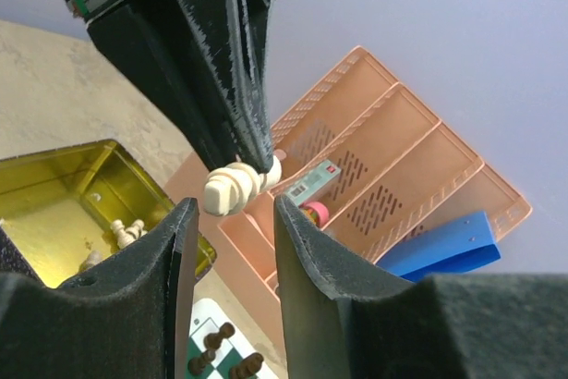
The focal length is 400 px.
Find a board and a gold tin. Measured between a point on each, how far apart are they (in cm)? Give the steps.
Board: pixel (208, 316), depth ~ 40.6 cm
Gold tin: pixel (34, 203), depth ~ 36.1 cm
Offset across the image ~ 19.4 cm
Depth offset = 40.6 - 36.1 = 4.5 cm
Total distance = sqrt(offset across the image**2 + depth offset**2) = sqrt(19.4**2 + 4.5**2) = 19.9 cm
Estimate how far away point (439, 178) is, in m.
0.620
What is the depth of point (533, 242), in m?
0.589
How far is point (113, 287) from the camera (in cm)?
6.8
